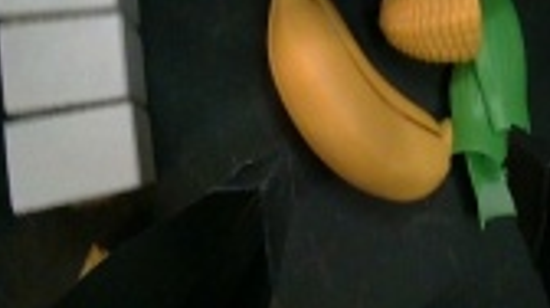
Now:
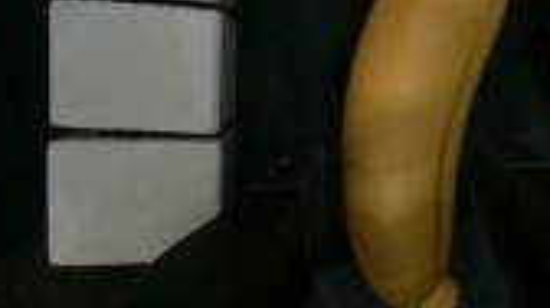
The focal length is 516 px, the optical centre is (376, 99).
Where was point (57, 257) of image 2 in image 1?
[18, 205]
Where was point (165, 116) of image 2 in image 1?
[88, 91]
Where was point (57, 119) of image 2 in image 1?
[9, 108]
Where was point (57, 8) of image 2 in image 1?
[3, 30]
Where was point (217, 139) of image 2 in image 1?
[128, 101]
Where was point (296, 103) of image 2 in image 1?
[193, 88]
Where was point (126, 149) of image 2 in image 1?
[62, 119]
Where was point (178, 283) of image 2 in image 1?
on the gripper
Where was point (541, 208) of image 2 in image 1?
on the gripper
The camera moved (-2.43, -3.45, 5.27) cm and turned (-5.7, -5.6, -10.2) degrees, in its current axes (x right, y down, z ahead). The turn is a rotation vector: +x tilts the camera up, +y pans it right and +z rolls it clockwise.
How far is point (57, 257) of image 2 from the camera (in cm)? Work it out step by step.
Same point in image 1: (18, 205)
Lens distortion: small, but non-square pixels can throw off triangulation
Estimated depth ≈ 10.7 cm
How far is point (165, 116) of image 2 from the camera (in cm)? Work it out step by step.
Same point in image 1: (88, 91)
Lens distortion: small
Without the rotation = (88, 91) rotated by (5.7, 5.6, 10.2) degrees = (158, -4)
Parallax in y = -4 − 116 = -120 px
Pixels from centre = -4 − 99 = -103 px
Depth = (focal length × move down − pixels from centre × move ahead) ÷ parallax = (516 × (-3.45) − (-103) × 5.27) ÷ (-120) = (-1780.2 − (-542.81)) ÷ (-120) = -1237.39 ÷ (-120) = 10.3 cm
